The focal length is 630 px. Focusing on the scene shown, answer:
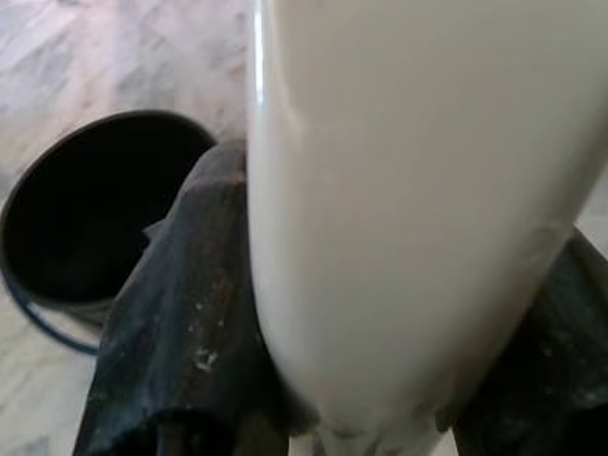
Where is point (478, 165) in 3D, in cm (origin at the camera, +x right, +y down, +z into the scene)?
(1.7, -0.6, 6.2)

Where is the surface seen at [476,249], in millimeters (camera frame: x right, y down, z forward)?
(18, 2, 67)

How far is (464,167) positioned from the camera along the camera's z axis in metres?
0.06

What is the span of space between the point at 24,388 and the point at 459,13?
97.5cm

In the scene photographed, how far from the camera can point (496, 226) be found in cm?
6.6

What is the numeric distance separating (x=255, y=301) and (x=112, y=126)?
0.77 m

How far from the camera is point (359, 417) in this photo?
0.222ft

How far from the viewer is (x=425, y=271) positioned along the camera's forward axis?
0.07 m

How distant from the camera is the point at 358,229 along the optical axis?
0.220 feet

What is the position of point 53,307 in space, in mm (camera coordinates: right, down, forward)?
(-258, 81, 645)

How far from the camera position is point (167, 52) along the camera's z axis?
4.182ft

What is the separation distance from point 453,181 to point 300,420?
0.097ft

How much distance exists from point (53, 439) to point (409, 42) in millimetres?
916

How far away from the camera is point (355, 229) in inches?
2.64

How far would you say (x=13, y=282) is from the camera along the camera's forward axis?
2.192 feet

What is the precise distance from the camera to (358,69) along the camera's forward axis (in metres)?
0.06
